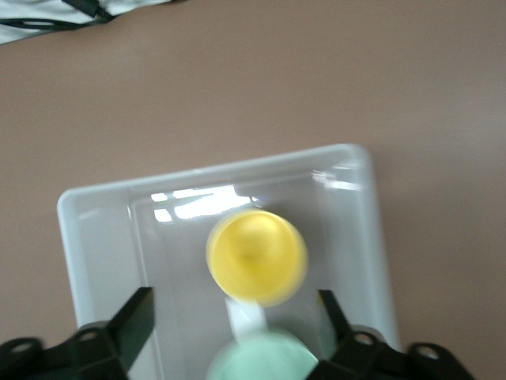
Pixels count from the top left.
Q1. At what distance from the camera does the cup at pixel (257, 258) appear?
A1. around 11.4 in

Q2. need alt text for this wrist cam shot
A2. A robot gripper over a clear bin holding a yellow round item and a pale green one, on a brown surface.

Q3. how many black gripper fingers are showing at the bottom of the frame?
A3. Two gripper fingers are showing.

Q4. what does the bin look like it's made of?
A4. It looks like translucent plastic.

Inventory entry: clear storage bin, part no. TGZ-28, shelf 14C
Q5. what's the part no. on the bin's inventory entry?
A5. TGZ-28

